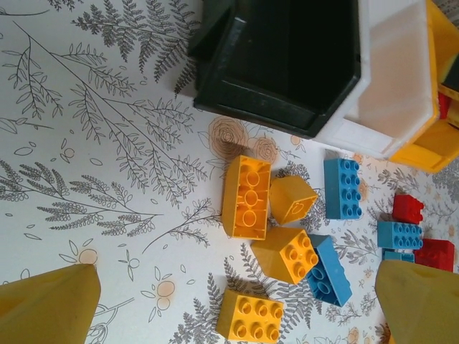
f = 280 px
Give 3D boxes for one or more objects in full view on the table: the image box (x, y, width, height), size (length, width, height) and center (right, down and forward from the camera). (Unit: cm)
- yellow toy brick: [251, 227, 67, 58], [3.5, 3.3, 4.3], [4.3, 6.8, 23.2] cm
- yellow toy brick: [222, 156, 48, 84], [6.3, 3.5, 2.3], [1.1, 2.1, 23.0] cm

